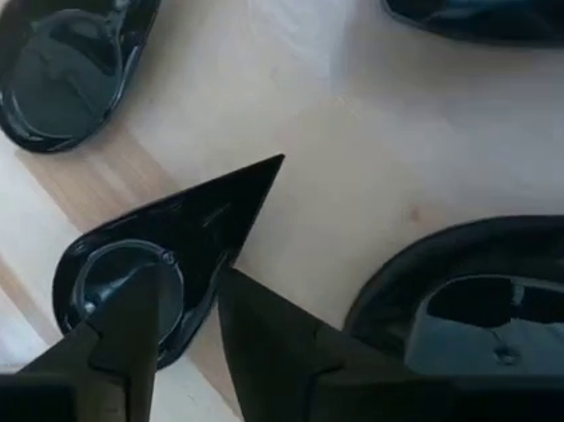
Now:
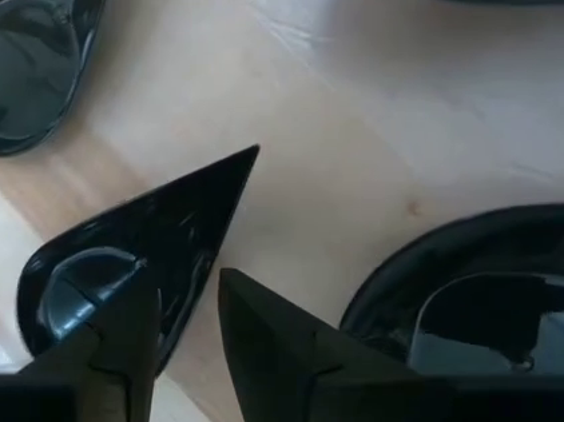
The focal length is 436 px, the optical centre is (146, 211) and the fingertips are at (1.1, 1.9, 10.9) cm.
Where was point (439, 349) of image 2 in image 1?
[433, 344]
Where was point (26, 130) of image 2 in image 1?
[69, 131]
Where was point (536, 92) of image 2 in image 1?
[530, 120]
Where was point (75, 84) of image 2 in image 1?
[121, 92]
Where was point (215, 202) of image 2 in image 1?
[240, 204]
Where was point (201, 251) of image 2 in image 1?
[225, 248]
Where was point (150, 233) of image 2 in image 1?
[178, 229]
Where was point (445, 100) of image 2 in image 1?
[449, 123]
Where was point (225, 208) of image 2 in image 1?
[249, 211]
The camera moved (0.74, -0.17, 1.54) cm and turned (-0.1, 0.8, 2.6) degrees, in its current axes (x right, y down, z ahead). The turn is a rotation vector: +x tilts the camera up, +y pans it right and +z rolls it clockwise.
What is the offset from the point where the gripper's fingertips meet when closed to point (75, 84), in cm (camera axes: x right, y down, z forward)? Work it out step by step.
Same point in image 1: (121, 92)
Lens distortion: small
Without the rotation = (121, 92) rotated by (0.1, -0.8, -2.6) degrees = (109, 92)
Parallax in x = 109 - 75 = 34 px
Pixels from centre = 109 - 146 = -37 px
Depth = (focal length * move right - pixels from centre * move ahead) / parallax = (436 * 0.74 - (-37) * 1.54) / 34 = (322.64 - (-56.98)) / 34 = 379.62 / 34 = 11.2 cm
Right of the camera = (x - centre x) * depth / focal length = (75 - 146) * 11.2 / 436 = -1.8 cm
Down from the camera = (y - centre y) * depth / focal length = (84 - 211) * 11.2 / 436 = -3.3 cm
Offset = (right, down, depth) - fingertips = (-1.8, -3.3, 11.2) - (1.1, 1.9, 10.9) = (-2.9, -5.2, 0.3) cm
Between the fingers? no
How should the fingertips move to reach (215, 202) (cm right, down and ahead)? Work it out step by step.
Same point in image 1: (240, 204)
Lens distortion: small
Without the rotation = (240, 204) rotated by (0.1, -0.8, -2.6) degrees = (233, 199)
Parallax in x = 233 - 215 = 18 px
Pixels from centre = 233 - 146 = 87 px
Depth = (focal length * move right - pixels from centre * move ahead) / parallax = (436 * 0.74 - 87 * 1.54) / 18 = (322.64 - 133.98) / 18 = 188.66 / 18 = 10.5 cm
Right of the camera = (x - centre x) * depth / focal length = (215 - 146) * 10.5 / 436 = 1.7 cm
Down from the camera = (y - centre y) * depth / focal length = (202 - 211) * 10.5 / 436 = -0.2 cm
Offset = (right, down, depth) - fingertips = (1.7, -0.2, 10.5) - (1.1, 1.9, 10.9) = (0.6, -2.1, -0.4) cm
Between the fingers? no
